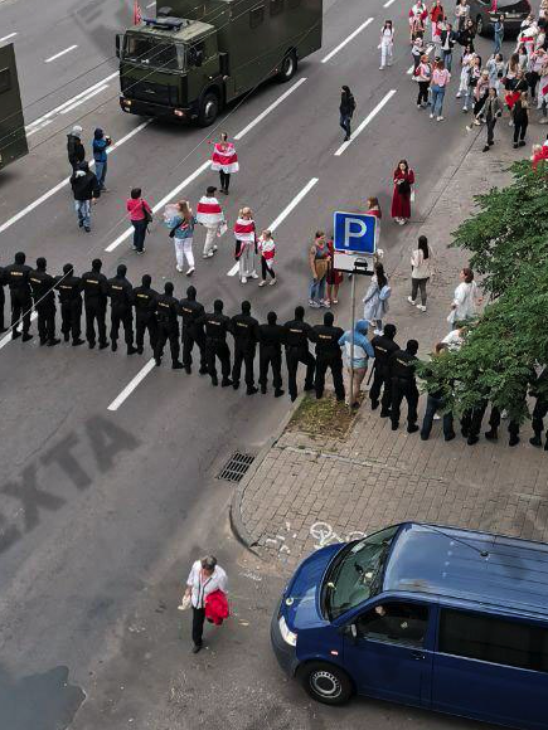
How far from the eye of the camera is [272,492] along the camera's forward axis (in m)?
14.2

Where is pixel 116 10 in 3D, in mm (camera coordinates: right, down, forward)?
(-4818, -10835, 35023)

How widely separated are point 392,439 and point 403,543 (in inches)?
164

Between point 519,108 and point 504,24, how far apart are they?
8.10 metres

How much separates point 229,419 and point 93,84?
15.5 metres

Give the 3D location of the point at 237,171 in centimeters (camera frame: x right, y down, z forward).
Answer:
(-74, -391, 2347)

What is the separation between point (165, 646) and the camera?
12.1 m

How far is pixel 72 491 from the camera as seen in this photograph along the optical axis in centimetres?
1431

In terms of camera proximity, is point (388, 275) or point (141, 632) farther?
point (388, 275)

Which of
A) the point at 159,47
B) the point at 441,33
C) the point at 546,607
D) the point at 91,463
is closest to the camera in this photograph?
the point at 546,607

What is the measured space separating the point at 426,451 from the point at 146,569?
4029 millimetres

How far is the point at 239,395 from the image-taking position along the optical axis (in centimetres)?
1651

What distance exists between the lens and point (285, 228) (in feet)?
69.6

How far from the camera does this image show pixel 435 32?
93.7ft

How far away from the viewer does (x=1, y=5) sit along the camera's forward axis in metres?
35.7

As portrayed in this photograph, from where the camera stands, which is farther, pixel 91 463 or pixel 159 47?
pixel 159 47

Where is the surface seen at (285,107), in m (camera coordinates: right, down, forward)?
(0.27, -6.10, 27.39)

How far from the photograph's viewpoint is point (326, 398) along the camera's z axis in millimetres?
16420

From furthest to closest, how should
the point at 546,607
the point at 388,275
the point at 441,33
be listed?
1. the point at 441,33
2. the point at 388,275
3. the point at 546,607

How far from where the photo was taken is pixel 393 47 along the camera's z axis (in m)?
30.9

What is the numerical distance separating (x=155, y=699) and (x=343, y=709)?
1771 mm

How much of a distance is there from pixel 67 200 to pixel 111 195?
34.4 inches

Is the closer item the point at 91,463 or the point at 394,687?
the point at 394,687
